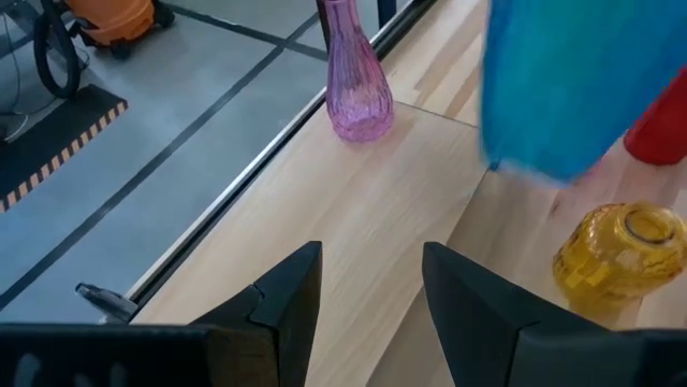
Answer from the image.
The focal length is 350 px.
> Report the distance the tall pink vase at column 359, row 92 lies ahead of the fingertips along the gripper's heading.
24.0 centimetres.
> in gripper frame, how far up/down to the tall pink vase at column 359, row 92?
Up by 3.5 centimetres.
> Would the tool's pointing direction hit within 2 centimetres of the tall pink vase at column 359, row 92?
No.
